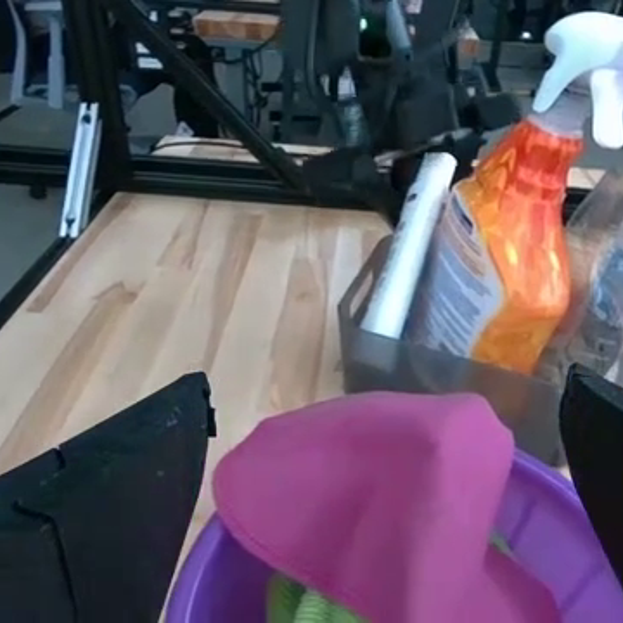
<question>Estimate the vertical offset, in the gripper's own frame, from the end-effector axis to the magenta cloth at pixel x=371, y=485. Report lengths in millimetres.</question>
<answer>down 70</answer>
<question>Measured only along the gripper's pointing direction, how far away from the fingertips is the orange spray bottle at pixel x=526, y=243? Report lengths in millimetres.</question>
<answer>233</answer>
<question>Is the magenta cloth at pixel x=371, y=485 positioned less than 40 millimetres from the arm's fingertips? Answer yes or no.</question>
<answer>No</answer>
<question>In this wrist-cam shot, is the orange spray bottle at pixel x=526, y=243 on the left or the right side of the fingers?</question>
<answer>right</answer>
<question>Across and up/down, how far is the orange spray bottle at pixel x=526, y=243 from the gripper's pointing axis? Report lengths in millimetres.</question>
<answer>right 100, down 25</answer>
